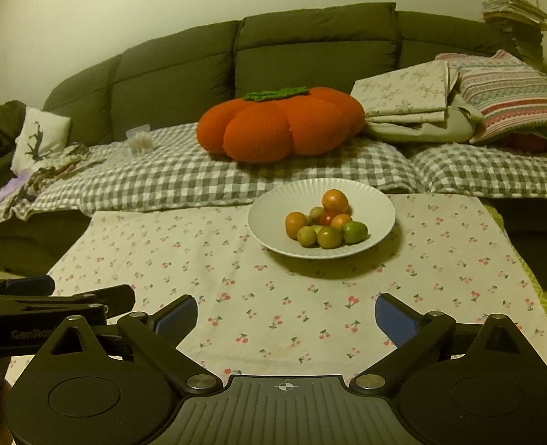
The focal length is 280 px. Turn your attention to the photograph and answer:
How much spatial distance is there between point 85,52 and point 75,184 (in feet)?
3.596

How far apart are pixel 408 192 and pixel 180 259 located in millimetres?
395

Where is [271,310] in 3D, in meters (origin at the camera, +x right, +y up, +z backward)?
(-0.003, -0.103, -0.325)

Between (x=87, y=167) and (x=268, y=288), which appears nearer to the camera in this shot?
(x=268, y=288)

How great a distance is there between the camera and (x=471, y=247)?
0.344 meters

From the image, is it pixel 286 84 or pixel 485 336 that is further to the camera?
pixel 286 84

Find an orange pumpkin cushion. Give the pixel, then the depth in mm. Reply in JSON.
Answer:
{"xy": [282, 126], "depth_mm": 500}

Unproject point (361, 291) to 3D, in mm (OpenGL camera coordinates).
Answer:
(105, -82, -325)

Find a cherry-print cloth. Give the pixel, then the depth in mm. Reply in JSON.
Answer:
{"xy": [421, 289], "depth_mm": 307}

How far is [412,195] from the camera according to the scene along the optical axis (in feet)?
1.490

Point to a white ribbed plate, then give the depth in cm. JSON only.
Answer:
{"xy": [270, 208], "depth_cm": 46.4}

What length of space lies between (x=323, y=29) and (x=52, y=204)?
104.1 centimetres

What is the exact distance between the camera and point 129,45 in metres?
1.129

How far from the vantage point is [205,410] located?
47 millimetres

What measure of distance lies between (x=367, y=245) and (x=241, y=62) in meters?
0.923

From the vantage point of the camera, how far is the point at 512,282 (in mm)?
270

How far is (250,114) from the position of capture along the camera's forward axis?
521 mm

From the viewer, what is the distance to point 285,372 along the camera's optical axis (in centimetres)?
25.0

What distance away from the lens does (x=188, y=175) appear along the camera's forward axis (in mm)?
571

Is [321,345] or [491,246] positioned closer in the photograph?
[321,345]
